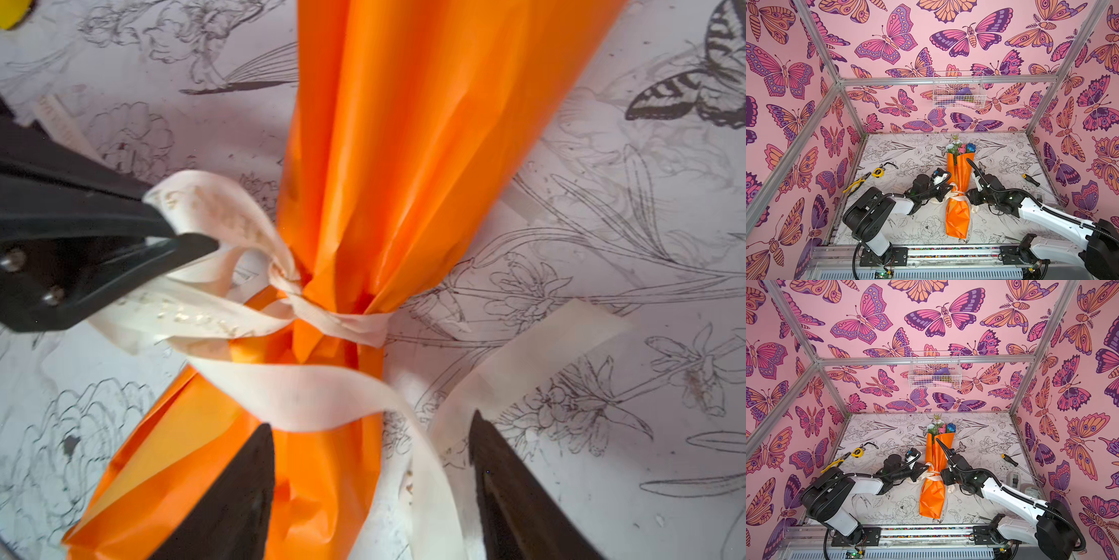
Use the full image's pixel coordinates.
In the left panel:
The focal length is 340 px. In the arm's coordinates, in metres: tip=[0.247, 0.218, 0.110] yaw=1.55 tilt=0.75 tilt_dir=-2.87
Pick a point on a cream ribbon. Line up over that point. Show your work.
Cream ribbon: pixel (314, 398)
Going straight down, the gripper lands at: (416, 391)
Offset right in the picture ≈ -0.032 m
Offset up in the picture ≈ 0.004 m
Picture right, in the arm's axes = (cos(yaw), sin(yaw)) = (cos(1.55), sin(1.55)) = (0.021, 1.000)
Picture up, in the arm's axes = (-sin(yaw), cos(yaw)) = (-1.000, 0.021)
Move = offset right × picture right + offset up × picture up = -0.032 × (0.021, 1.000) + 0.004 × (-1.000, 0.021) = (-0.005, -0.032) m
Goal = tip + move = (0.247, 0.218) + (-0.005, -0.032) = (0.242, 0.186) m
Distance to move = √((-0.005)² + (-0.032)²) = 0.032 m
Lined up before the move (within 0.02 m)? 0.032 ≥ 0.02, so no
